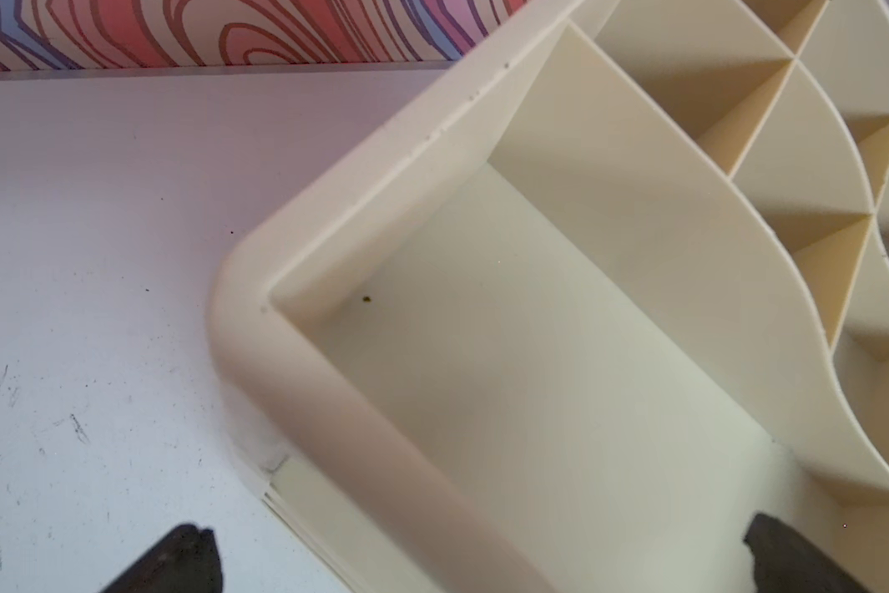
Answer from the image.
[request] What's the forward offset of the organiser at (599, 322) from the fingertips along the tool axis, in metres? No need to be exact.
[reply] 0.07 m
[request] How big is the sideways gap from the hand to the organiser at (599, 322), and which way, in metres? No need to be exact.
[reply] right by 0.03 m
